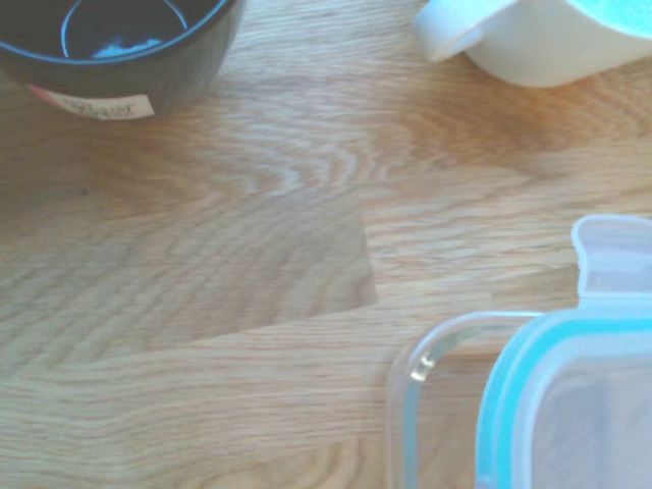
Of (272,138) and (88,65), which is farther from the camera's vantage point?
(272,138)

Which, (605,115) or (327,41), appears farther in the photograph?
(605,115)

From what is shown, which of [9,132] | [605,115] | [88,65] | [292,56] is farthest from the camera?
[605,115]

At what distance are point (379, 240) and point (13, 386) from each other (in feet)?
0.490

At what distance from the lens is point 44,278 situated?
229 mm

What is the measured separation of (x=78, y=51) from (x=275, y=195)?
0.092m

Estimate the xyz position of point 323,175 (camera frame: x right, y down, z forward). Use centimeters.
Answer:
(-0.5, -3.1, 25.5)

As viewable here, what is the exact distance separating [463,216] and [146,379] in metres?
0.146

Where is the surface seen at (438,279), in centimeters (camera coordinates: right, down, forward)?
(4.5, 1.3, 26.1)

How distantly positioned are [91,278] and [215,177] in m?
0.061

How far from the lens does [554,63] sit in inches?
9.31

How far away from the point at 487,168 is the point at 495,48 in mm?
52

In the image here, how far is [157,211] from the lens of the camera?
0.787ft

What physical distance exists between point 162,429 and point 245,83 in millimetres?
141

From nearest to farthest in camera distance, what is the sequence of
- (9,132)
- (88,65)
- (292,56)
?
(88,65)
(9,132)
(292,56)

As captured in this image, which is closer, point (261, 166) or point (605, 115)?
point (261, 166)

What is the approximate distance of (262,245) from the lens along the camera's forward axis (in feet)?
0.810

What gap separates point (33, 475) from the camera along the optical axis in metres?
0.221

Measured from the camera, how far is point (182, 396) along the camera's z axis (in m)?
0.235

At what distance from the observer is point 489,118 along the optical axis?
0.273 metres

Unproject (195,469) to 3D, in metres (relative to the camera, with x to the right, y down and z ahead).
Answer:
(-0.053, 0.084, 0.233)

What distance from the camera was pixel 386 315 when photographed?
0.836 feet

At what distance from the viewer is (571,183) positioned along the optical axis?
0.278 meters
